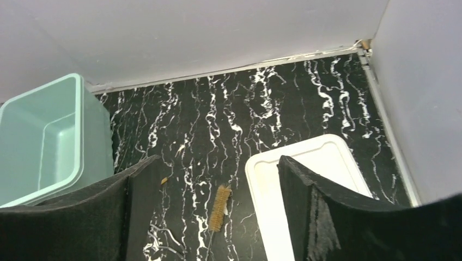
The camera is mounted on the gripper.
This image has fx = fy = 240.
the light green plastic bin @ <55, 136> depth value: 0.660 m
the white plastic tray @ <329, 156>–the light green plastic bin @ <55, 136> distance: 0.721 m
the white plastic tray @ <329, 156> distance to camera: 0.478 m
